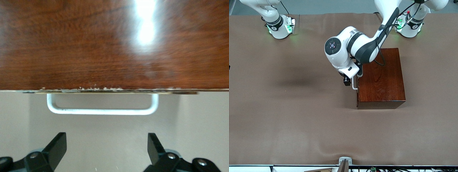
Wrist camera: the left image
Q: In the wrist camera image, does the gripper need to move up or down to point straight at the drawer at 107,90?
A: up
